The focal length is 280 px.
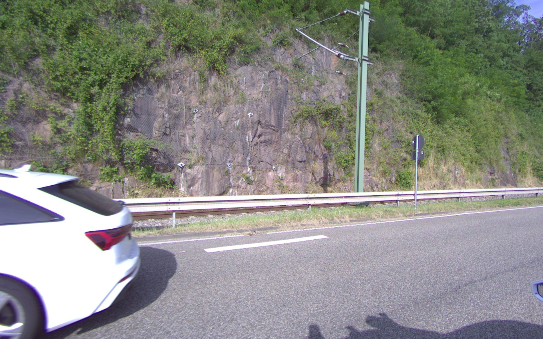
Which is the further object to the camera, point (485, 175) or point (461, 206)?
point (485, 175)

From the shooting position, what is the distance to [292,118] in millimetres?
17212

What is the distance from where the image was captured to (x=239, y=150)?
50.4 feet

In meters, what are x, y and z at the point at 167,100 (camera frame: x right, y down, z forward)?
(-5.08, -3.26, 13.80)

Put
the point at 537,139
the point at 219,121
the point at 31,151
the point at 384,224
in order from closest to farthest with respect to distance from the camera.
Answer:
the point at 384,224
the point at 31,151
the point at 219,121
the point at 537,139

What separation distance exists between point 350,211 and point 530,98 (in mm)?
64681

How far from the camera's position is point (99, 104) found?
1171 cm

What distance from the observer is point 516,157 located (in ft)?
119

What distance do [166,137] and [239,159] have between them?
3888 millimetres

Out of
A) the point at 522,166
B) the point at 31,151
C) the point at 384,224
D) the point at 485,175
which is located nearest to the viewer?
the point at 384,224

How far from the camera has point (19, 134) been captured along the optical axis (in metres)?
11.2

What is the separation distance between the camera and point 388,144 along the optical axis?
23107mm

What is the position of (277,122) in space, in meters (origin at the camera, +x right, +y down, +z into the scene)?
(0.36, -2.67, 16.69)

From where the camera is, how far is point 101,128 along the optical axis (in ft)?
39.8

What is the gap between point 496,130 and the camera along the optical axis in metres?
34.3

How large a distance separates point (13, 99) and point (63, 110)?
5.27 ft

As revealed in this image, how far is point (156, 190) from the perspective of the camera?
284 centimetres

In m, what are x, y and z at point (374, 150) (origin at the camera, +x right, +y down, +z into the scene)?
(7.68, -1.38, 21.04)

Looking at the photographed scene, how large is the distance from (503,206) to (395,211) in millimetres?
6330

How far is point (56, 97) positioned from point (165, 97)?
4.30m

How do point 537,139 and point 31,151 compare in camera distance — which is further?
point 537,139

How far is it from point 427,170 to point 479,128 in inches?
545

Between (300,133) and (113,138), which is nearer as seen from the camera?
(113,138)
